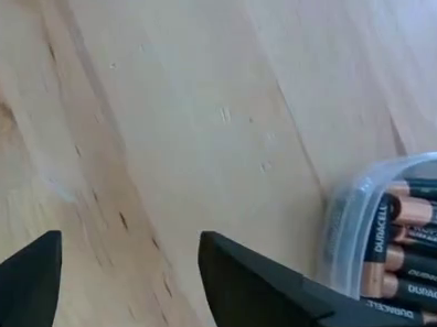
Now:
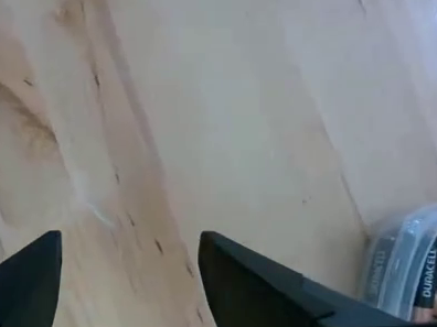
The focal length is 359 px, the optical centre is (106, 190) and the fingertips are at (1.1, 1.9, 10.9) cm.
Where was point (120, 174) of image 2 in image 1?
[82, 150]
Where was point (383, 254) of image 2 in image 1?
[338, 215]
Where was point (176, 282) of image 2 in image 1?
[141, 255]
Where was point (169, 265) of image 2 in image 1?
[134, 238]
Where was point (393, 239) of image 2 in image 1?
[347, 199]
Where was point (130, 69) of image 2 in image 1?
[85, 40]
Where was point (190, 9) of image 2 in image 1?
out of view
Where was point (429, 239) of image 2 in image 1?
[377, 195]
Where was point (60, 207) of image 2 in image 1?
[22, 186]
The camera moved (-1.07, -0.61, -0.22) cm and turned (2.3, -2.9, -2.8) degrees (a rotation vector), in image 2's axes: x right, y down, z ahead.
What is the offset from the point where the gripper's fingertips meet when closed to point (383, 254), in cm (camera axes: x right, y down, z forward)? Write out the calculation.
Same point in image 1: (338, 215)
Lens distortion: small
Corrected for the turn = (338, 215) rotated by (-2.3, 2.9, 2.8) degrees = (364, 243)
Shift in x = 364 − 383 = -19 px
Pixels from centre = 364 − 106 = 258 px
Depth = (focal length × move right − pixels from centre × move ahead) / shift = (359 × (-1.07) − 258 × (-0.22)) / (-19) = (-384.13 − (-56.76)) / (-19) = -327.37 / (-19) = 17.2 cm
Right of the camera = (x − centre x) × depth / focal length = (383 − 106) × 17.2 / 359 = 13.3 cm
Down from the camera = (y − centre y) × depth / focal length = (254 − 190) × 17.2 / 359 = 3.1 cm
From the fingertips = (right, down, depth) − fingertips = (13.3, 3.1, 17.2) − (1.1, 1.9, 10.9) = (12.2, 1.2, 6.3) cm
Between the fingers? no
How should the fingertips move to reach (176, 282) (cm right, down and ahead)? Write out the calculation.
Same point in image 1: (141, 255)
Lens distortion: small
Corrected for the turn = (141, 255) rotated by (-2.3, 2.9, 2.8) degrees = (156, 273)
Shift in x = 156 − 176 = -20 px
Pixels from centre = 156 − 106 = 50 px
Depth = (focal length × move right − pixels from centre × move ahead) / shift = (359 × (-1.07) − 50 × (-0.22)) / (-20) = (-384.13 − (-11)) / (-20) = -373.13 / (-20) = 18.7 cm
Right of the camera = (x − centre x) × depth / focal length = (176 − 106) × 18.7 / 359 = 3.6 cm
Down from the camera = (y − centre y) × depth / focal length = (282 − 190) × 18.7 / 359 = 4.8 cm
From the fingertips = (right, down, depth) − fingertips = (3.6, 4.8, 18.7) − (1.1, 1.9, 10.9) = (2.5, 2.9, 7.8) cm
Between the fingers? no
